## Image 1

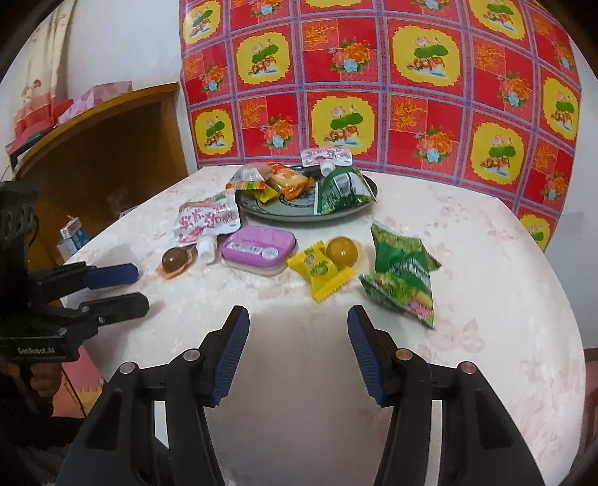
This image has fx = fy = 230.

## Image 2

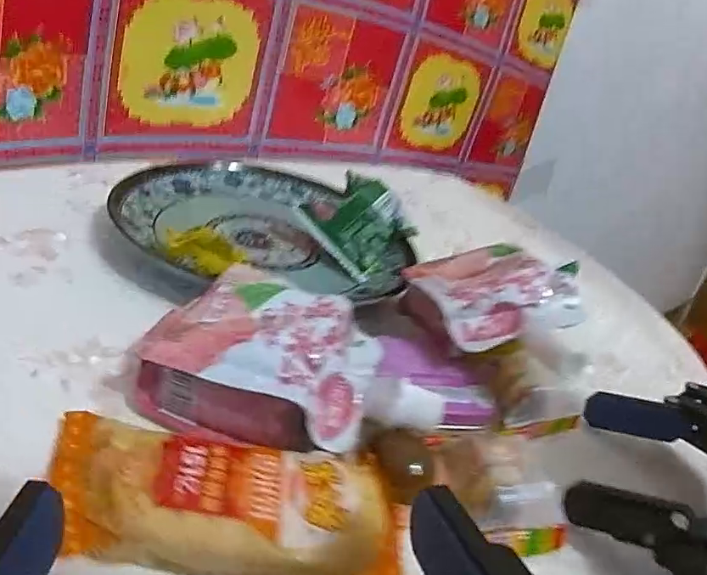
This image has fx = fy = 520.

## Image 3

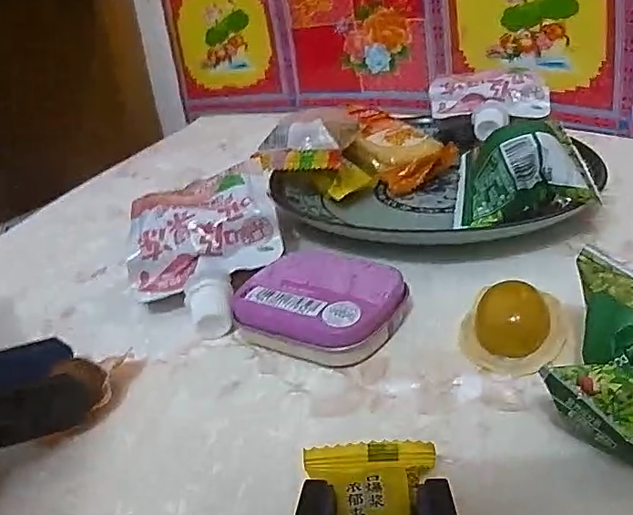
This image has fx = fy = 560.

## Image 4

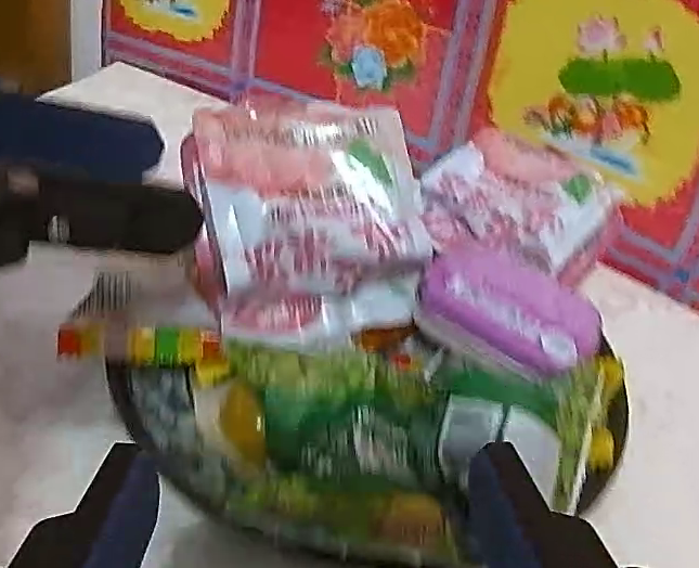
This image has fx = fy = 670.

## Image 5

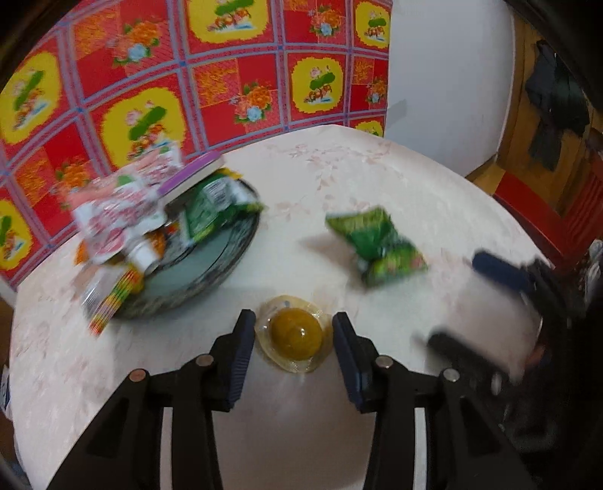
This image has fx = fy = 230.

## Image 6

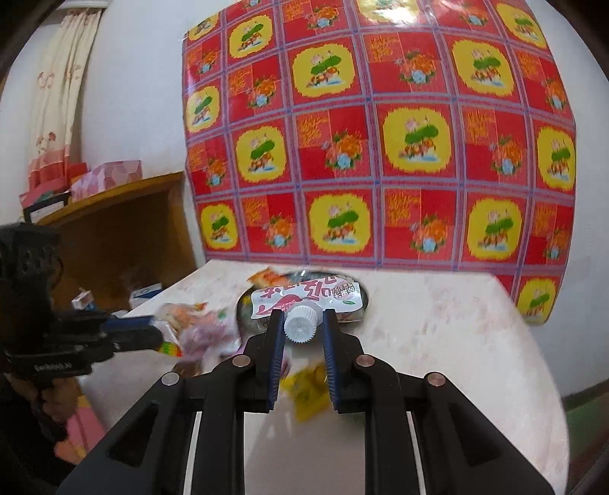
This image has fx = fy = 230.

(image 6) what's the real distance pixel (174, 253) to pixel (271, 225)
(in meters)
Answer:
Around 0.319 m, point to point.
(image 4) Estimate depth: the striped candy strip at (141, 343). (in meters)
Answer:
Around 0.189 m.
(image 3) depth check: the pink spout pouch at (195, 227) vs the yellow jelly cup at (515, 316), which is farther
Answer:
The pink spout pouch, by depth.
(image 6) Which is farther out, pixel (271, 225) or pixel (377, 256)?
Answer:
That would be pixel (271, 225).
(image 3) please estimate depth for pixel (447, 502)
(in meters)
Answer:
About 0.102 m.
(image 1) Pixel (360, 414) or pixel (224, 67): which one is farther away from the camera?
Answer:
Pixel (224, 67).
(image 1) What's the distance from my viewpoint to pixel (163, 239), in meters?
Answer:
Close to 0.233 m.
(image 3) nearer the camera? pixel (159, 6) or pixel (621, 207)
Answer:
Pixel (621, 207) is nearer the lens.
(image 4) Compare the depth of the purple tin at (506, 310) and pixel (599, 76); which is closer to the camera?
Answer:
Should be the purple tin at (506, 310).
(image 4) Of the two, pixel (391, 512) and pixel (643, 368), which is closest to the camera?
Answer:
Pixel (391, 512), by the look of it.
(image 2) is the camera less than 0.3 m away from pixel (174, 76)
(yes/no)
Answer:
No.
